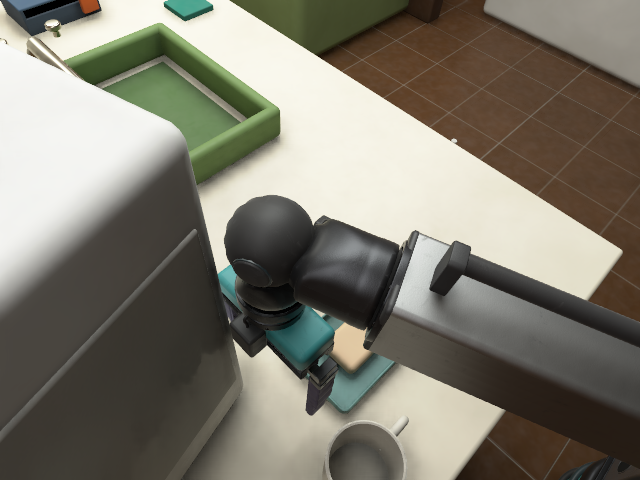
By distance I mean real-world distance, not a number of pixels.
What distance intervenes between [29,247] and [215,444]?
0.458 metres

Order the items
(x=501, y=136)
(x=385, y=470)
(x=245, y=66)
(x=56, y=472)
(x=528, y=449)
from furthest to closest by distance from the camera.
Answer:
(x=501, y=136), (x=528, y=449), (x=245, y=66), (x=385, y=470), (x=56, y=472)

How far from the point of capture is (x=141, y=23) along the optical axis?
44.97 inches

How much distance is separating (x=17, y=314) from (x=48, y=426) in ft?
0.305

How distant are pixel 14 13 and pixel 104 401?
3.742ft

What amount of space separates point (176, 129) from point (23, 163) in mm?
80

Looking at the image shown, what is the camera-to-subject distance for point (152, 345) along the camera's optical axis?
33.7 centimetres

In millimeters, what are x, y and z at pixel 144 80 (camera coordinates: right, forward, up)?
(-381, 1014, 346)

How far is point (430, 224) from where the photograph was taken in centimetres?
82.3

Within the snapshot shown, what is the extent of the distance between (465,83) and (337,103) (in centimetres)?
179.1

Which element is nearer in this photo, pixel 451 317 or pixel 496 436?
pixel 451 317

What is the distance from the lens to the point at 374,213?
83.1cm

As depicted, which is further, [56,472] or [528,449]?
[528,449]

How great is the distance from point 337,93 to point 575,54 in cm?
233.1

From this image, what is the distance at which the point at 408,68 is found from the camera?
2.584m

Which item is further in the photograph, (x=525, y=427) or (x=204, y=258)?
(x=525, y=427)

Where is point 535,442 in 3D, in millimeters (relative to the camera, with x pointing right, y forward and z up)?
(673, 1459, -633)

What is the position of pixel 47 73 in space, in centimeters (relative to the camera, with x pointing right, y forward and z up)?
(-16.7, 28.6, 10.2)

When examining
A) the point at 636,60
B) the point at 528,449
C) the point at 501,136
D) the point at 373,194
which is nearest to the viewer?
the point at 373,194

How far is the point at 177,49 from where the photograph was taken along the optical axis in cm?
99.8

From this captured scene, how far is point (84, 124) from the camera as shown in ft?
0.855

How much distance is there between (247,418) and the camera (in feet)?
2.018

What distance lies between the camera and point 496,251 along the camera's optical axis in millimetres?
796
